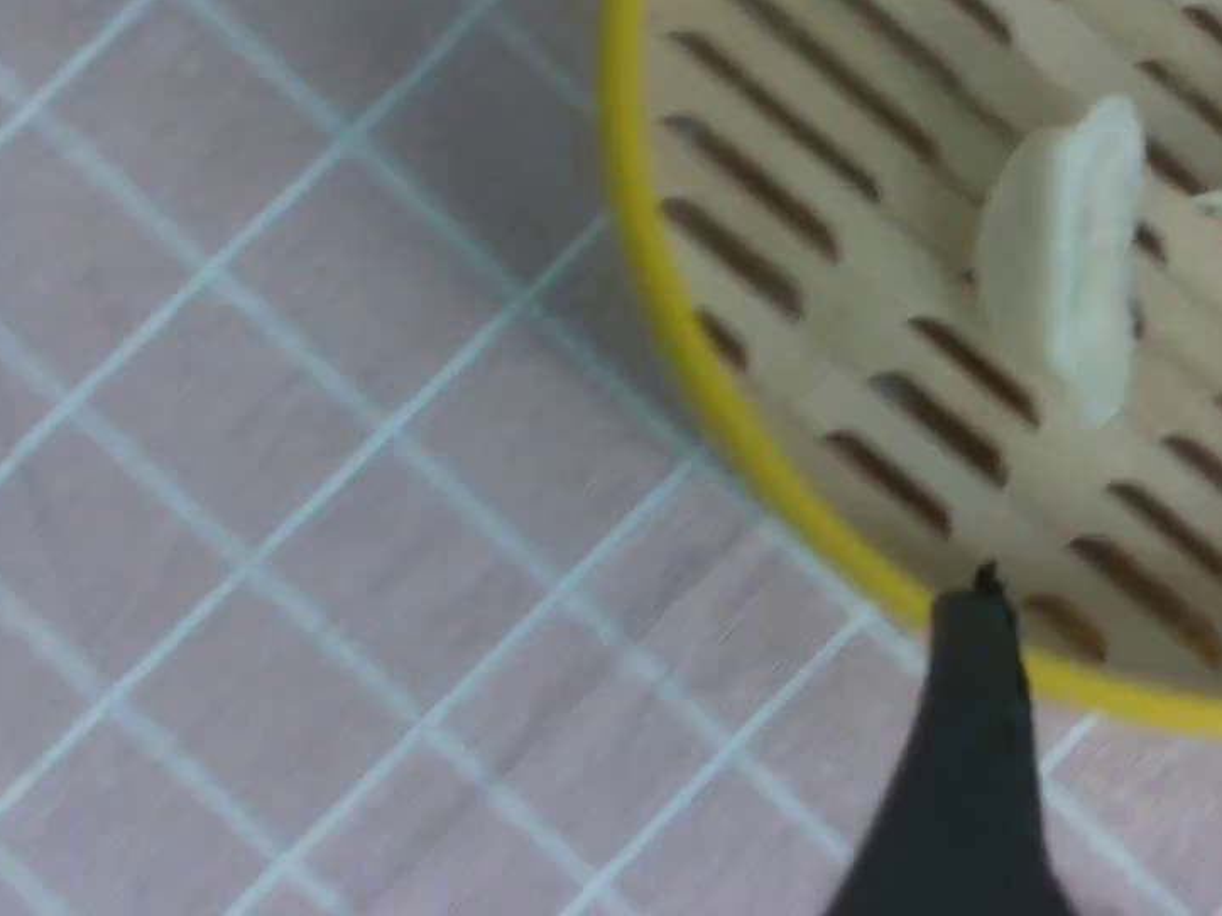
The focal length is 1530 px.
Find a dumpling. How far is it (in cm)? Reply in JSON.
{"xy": [1063, 203], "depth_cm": 27.2}
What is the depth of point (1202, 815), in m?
0.322
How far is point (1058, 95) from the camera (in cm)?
29.3
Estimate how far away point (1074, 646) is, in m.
0.295
